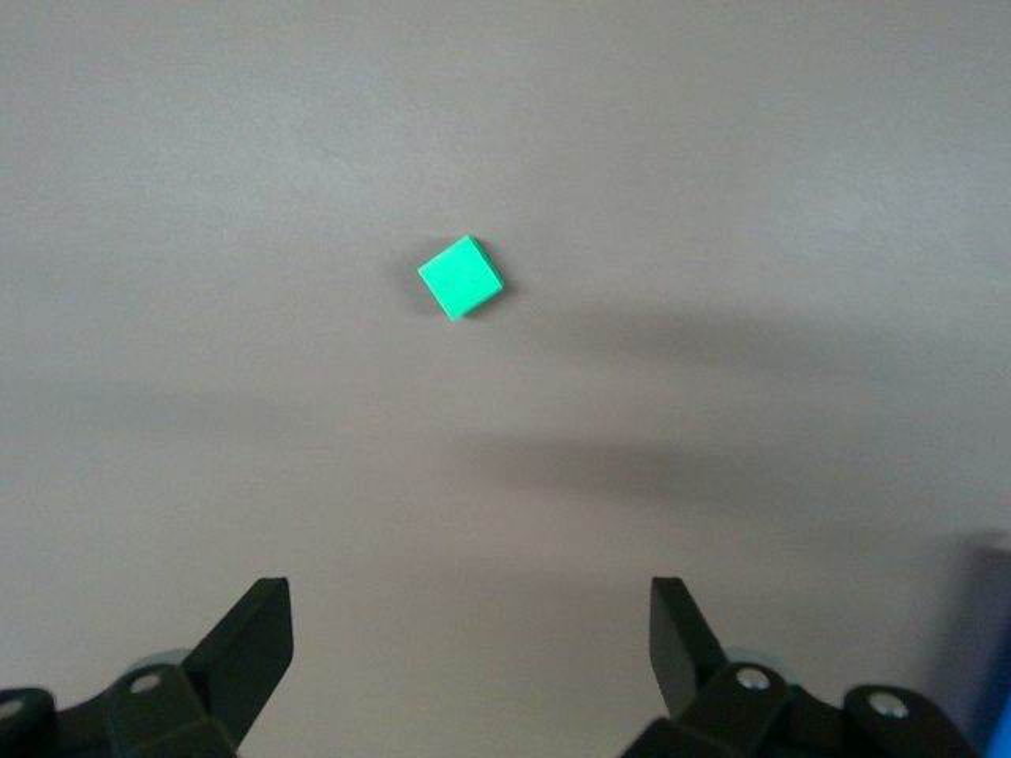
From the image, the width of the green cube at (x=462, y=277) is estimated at 3 cm.
